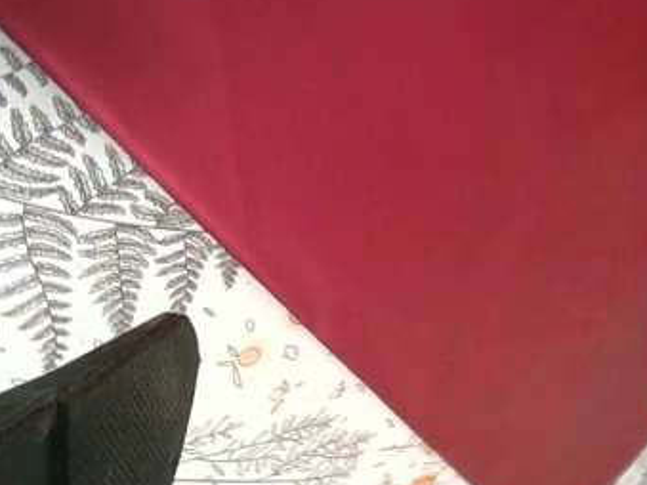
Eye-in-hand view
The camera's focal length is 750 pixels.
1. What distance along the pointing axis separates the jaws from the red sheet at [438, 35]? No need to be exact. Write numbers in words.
twelve centimetres
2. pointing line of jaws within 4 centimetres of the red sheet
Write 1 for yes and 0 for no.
1
